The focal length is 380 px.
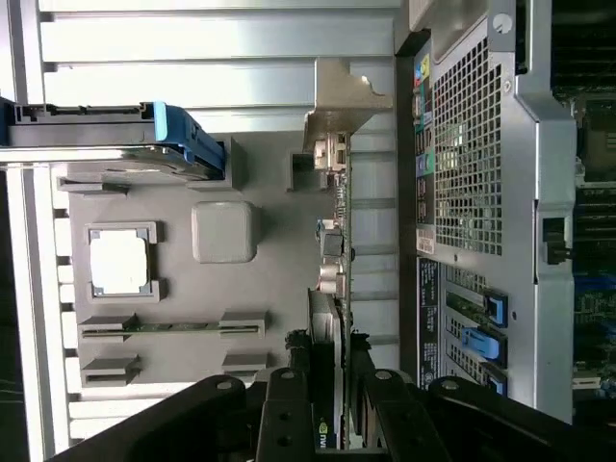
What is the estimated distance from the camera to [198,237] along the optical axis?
6.89 inches

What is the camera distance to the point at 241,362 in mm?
303

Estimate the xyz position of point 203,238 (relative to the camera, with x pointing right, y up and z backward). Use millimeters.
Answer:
(-48, -1, -175)

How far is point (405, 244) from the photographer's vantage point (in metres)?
0.308

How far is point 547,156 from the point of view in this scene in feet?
0.504

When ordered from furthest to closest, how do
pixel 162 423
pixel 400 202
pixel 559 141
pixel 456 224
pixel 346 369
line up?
pixel 400 202
pixel 456 224
pixel 559 141
pixel 346 369
pixel 162 423

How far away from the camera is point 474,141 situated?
0.681 ft

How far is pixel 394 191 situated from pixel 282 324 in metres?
0.147

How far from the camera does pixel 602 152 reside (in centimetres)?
30.4

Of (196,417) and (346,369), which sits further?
(346,369)

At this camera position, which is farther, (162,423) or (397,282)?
(397,282)

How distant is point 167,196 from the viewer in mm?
310

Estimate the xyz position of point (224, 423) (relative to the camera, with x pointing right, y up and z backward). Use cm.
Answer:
(-2.1, -4.8, -9.5)

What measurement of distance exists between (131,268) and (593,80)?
15.67 inches

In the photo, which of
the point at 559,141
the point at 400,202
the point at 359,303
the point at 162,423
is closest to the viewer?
the point at 162,423

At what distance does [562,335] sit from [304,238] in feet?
0.648

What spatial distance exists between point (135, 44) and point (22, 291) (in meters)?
0.225

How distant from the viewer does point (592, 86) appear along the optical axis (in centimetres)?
30.1

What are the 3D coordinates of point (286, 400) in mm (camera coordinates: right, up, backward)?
(-5, -40, -92)

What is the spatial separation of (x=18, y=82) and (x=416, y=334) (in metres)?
0.385

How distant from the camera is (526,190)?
0.161 metres

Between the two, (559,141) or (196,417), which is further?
(559,141)

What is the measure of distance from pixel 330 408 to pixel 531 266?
103mm
